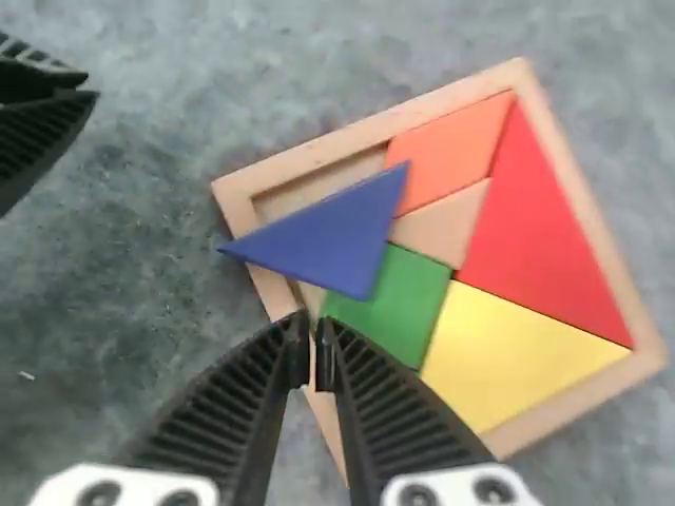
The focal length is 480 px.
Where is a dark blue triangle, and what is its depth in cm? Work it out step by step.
Position in the image: (321, 236)
Opposite edges: (312, 203), (357, 300)
Size in the image = sqrt((357 - 312)^2 + (300 - 203)^2) = 107 px
True size: about 3.4 cm
Distance from the camera = focal length * true size / size in the image = 480 * 3.4 / 107 = 15.3 cm
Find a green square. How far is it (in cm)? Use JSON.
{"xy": [397, 302], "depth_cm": 16.0}
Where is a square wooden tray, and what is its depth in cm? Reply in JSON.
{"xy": [368, 129], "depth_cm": 16.4}
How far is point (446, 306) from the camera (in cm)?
16.3
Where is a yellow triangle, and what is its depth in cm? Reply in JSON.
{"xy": [507, 353], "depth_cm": 16.4}
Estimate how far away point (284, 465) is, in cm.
16.5
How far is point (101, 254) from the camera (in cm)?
15.7
